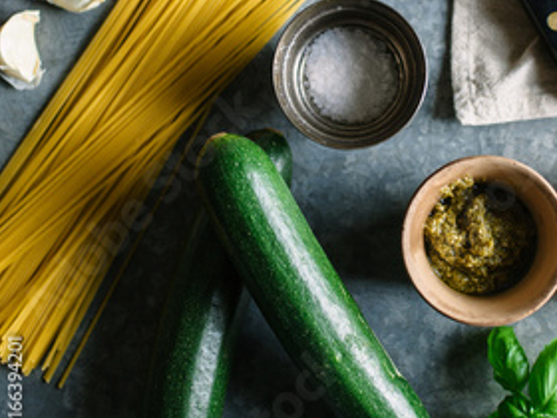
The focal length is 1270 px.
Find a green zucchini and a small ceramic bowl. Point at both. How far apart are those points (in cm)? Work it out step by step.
Green zucchini: at (317, 309), depth ≈ 52.9 cm
Small ceramic bowl: at (542, 259), depth ≈ 55.1 cm
Difference in the image plane ≈ 9.9 cm
Depth difference = 55.1 - 52.9 = 2.2 cm
Distance = sqrt(difference in the image plane^2 + depth difference^2) = sqrt(9.9^2 + 2.2^2) = 10.1 cm
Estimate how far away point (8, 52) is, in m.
0.577
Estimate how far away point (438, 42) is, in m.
0.597
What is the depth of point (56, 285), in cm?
57.2
